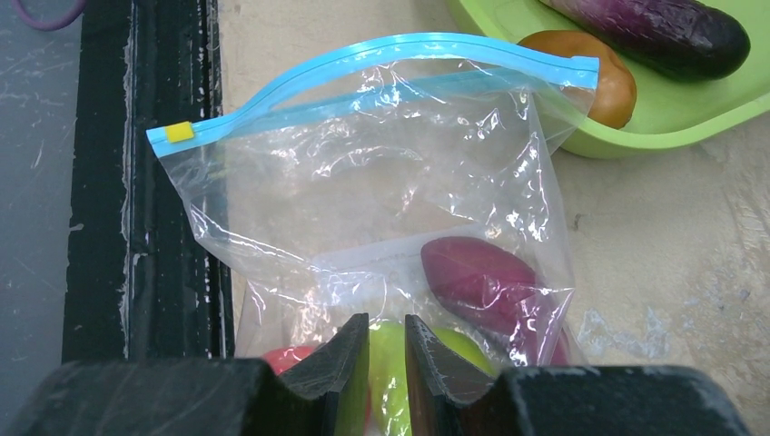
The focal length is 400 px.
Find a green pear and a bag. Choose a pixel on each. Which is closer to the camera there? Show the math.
Green pear: at (386, 331), depth ≈ 23.0 cm
Bag: at (386, 213), depth ≈ 28.7 cm
Comparison: 23.0 < 28.7
Closer: green pear
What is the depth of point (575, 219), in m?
0.28
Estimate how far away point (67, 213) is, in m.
0.31
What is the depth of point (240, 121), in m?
0.22
